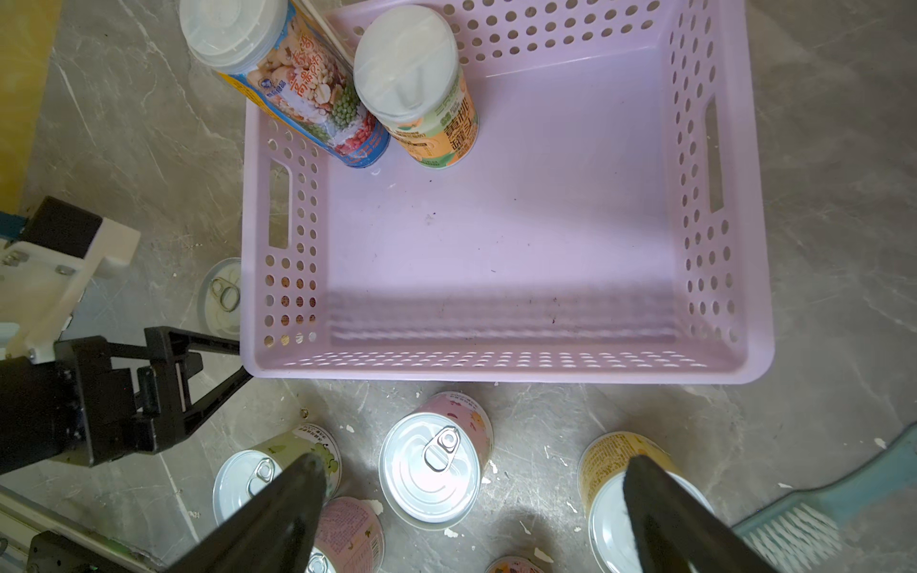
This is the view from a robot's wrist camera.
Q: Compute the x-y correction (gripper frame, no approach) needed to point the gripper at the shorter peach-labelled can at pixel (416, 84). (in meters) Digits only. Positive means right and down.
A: -0.036, -0.105
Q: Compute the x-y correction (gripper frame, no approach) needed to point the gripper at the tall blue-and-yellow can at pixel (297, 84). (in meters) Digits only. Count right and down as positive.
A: -0.116, -0.105
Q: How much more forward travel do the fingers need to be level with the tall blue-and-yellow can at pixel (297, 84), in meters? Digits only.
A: 0.186
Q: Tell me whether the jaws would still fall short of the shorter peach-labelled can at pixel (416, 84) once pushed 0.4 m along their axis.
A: no
